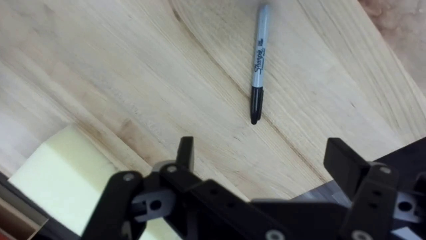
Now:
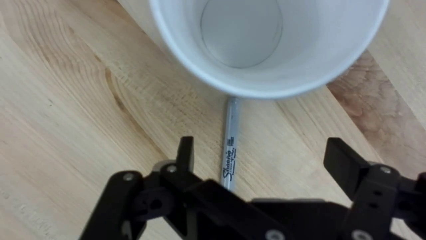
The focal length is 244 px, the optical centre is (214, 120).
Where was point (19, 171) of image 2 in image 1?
[116, 70]
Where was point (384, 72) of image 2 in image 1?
out of view
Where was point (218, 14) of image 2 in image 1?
out of view
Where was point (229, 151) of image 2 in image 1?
[259, 50]
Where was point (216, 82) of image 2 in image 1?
out of view
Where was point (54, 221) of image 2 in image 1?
[141, 104]
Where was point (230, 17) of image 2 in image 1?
out of view
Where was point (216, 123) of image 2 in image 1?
[250, 28]
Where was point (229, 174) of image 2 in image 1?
[259, 69]
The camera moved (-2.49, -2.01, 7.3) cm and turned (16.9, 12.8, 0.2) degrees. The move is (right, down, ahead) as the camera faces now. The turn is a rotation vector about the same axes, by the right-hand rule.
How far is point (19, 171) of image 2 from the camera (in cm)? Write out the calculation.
In image 1: (116, 70)
Lens distortion: small
With the camera's turn undone = (116, 70) rotated by (-16.9, -12.8, -0.2) degrees = (47, 142)
Parallax in y = 142 - 171 = -29 px
Pixels from centre = 142 - 120 = 22 px
Depth = (focal length * move down - pixels from centre * move ahead) / parallax = (244 * (-2.01) - 22 * 7.3) / (-29) = (-490.44 - 160.6) / (-29) = -651.04 / (-29) = 22.4 cm
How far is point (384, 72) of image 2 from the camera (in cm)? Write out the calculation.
In image 1: out of view, so can't triangulate
Depth ≈ 19.9 cm
